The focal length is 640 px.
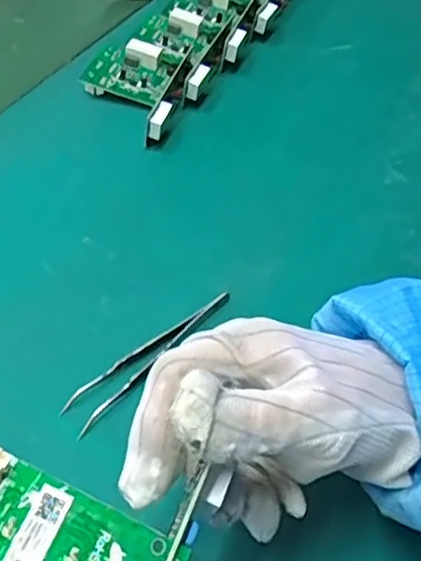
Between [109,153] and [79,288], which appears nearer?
[79,288]

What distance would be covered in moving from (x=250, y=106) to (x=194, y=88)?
5.1 cm

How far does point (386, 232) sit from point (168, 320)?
6.41 inches

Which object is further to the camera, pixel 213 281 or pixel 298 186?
pixel 298 186

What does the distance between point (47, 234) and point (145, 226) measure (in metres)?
0.069

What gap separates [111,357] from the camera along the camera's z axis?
0.387 metres

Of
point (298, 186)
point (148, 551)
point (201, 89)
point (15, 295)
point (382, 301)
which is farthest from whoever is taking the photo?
point (201, 89)

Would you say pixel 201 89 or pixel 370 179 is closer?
pixel 370 179

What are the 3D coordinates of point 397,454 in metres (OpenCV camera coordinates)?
(0.077, 0.071, 0.275)

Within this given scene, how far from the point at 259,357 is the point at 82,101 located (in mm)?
346

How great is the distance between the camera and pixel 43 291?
41.9 centimetres

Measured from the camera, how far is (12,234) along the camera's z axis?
44.6 cm

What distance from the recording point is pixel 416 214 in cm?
44.7

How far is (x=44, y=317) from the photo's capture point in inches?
16.04

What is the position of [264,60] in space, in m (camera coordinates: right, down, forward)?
(0.049, -0.198, 0.556)

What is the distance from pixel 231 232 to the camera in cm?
44.0

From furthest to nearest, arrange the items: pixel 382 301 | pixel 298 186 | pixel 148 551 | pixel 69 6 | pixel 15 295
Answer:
pixel 69 6
pixel 298 186
pixel 15 295
pixel 382 301
pixel 148 551

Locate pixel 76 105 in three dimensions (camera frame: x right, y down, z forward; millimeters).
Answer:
(-111, -146, 517)

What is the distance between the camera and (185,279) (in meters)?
0.422

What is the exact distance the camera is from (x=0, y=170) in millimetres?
478

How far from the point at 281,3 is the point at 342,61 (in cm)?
10.2

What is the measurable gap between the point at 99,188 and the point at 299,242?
0.153m

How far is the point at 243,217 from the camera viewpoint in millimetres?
448
